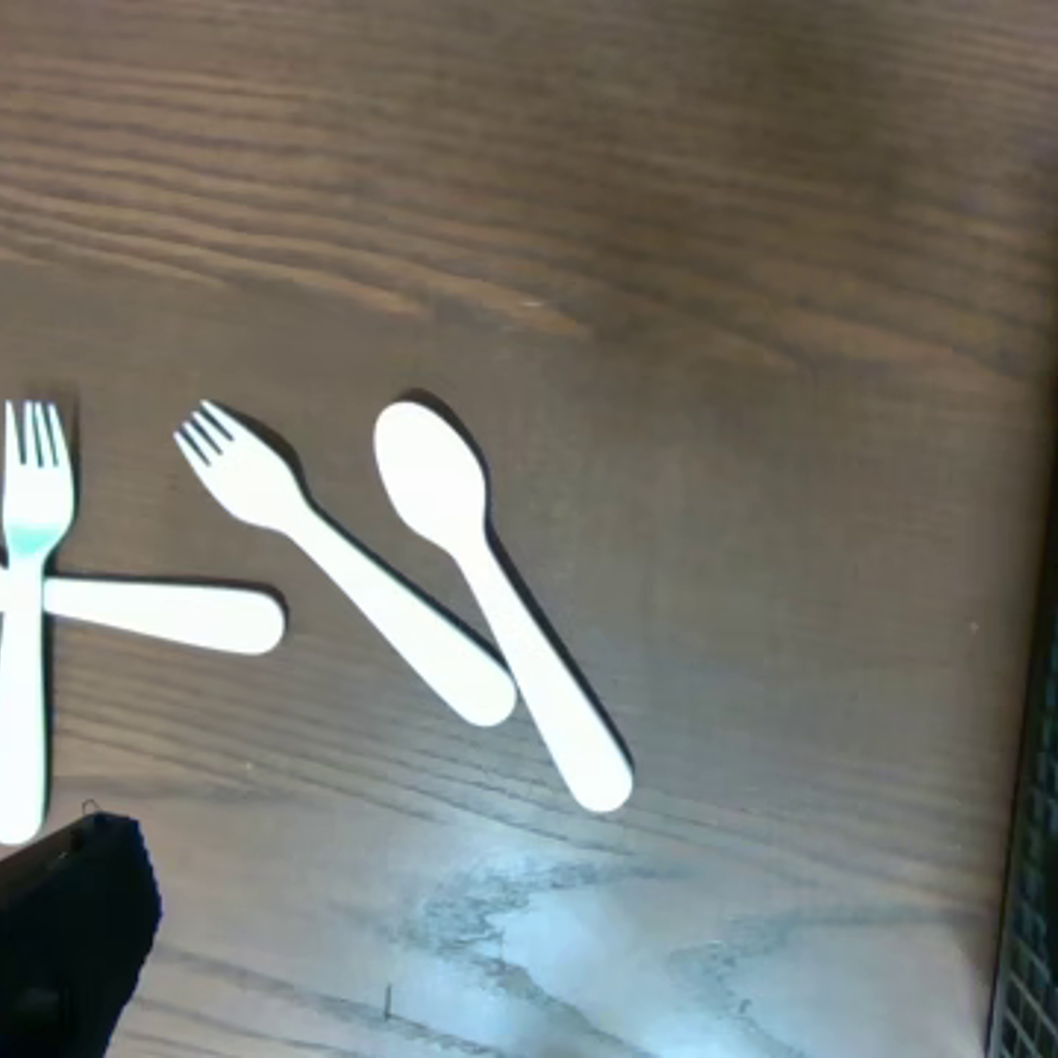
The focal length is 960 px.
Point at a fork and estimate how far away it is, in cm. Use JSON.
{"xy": [239, 465], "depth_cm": 34.7}
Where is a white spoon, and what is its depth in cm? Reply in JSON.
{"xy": [430, 465], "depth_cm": 34.3}
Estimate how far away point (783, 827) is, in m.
0.34
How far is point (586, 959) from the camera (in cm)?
33.7
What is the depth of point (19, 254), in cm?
36.3
